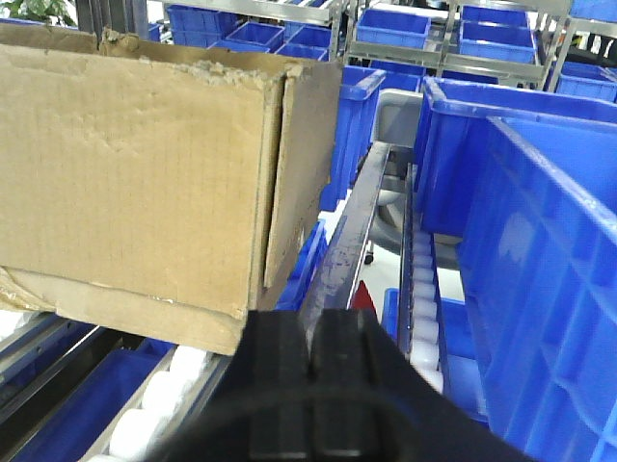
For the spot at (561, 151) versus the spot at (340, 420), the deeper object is the spot at (561, 151).
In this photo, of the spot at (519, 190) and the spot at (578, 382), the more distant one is the spot at (519, 190).
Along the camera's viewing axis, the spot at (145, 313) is 34 cm out.
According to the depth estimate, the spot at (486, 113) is 57 cm from the camera.
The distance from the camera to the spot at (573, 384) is 22 cm.
